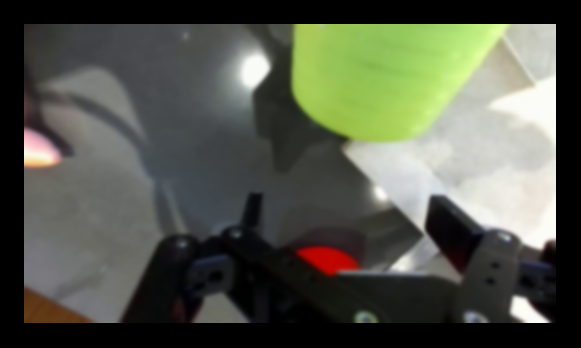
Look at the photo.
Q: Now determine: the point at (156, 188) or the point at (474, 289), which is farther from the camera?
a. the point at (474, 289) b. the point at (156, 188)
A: b.
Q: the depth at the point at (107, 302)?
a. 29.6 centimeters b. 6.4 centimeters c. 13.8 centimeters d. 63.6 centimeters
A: a.
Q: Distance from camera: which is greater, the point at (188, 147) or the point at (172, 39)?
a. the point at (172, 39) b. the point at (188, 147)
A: b.
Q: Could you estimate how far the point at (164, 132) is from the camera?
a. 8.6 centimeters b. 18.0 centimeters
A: b.
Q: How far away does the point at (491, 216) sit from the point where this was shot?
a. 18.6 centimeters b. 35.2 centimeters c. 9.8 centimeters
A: a.
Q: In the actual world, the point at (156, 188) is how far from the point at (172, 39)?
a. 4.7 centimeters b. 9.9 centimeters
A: b.
